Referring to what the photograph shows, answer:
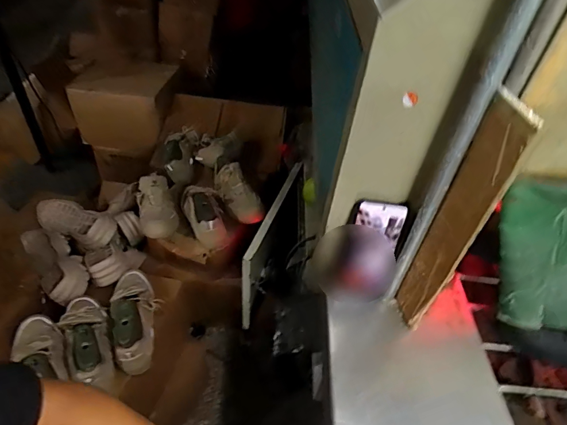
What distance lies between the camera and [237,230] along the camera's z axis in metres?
1.145

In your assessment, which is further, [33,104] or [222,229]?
[33,104]

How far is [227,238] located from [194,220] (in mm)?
100

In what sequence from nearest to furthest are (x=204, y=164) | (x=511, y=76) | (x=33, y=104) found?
(x=511, y=76)
(x=204, y=164)
(x=33, y=104)

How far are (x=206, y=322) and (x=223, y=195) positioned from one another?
43.3 cm

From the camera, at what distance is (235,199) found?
1.118 meters

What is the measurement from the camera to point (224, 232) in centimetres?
104.6

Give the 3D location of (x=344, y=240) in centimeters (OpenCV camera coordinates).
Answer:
(9.4, 4.4, 59.6)

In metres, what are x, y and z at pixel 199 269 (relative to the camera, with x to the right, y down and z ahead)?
(-0.258, 0.175, 1.191)

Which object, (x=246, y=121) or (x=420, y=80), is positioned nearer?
(x=420, y=80)

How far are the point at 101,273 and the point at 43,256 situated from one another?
0.601 feet

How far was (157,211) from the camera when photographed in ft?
3.377

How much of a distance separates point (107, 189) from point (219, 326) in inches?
24.17

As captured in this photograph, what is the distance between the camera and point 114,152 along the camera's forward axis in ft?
5.025

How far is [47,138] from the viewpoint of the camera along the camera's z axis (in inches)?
62.97

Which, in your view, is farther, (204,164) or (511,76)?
(204,164)

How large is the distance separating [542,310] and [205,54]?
58.92 inches

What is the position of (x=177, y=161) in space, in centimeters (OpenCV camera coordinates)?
(-34.1, -16.3, 125.1)

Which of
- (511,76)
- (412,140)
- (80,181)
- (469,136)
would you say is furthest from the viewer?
(80,181)

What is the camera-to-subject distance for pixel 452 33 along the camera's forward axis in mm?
415

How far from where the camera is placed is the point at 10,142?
162.3 cm

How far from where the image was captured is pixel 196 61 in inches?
64.59

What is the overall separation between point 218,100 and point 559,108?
1243 millimetres
